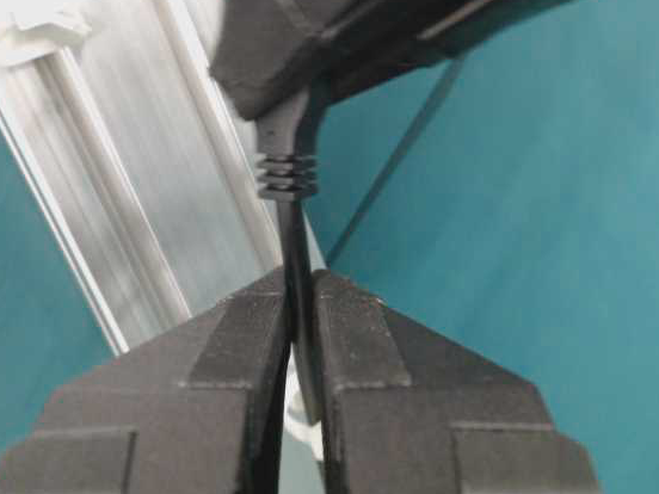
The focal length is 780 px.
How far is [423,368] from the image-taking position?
0.101m

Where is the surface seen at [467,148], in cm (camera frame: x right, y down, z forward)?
(4.8, -3.4, 27.1)

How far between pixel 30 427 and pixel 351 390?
0.483 feet

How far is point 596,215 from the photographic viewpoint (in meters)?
0.306

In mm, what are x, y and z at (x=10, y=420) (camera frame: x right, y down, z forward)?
(-87, 47, 208)

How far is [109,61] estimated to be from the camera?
0.591ft

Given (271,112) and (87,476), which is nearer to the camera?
(87,476)

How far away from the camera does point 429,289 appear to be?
27.3 cm

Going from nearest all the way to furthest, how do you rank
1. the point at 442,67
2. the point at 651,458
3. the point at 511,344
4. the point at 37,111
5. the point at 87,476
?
the point at 87,476 → the point at 37,111 → the point at 442,67 → the point at 511,344 → the point at 651,458

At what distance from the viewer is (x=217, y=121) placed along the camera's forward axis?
19.4 centimetres

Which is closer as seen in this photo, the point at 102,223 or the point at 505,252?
the point at 102,223

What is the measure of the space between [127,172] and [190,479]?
121 mm

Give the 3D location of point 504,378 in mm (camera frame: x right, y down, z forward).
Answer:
(22, 16, 97)

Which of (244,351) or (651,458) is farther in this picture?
(651,458)

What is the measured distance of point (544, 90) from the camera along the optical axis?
0.929 ft

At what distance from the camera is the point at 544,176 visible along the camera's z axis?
0.951 ft

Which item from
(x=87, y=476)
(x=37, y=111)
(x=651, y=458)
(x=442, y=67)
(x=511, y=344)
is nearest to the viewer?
(x=87, y=476)

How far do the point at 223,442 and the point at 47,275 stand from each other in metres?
0.141

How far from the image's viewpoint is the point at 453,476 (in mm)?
78

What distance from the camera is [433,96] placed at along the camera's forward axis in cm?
26.0

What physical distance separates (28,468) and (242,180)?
0.426 ft
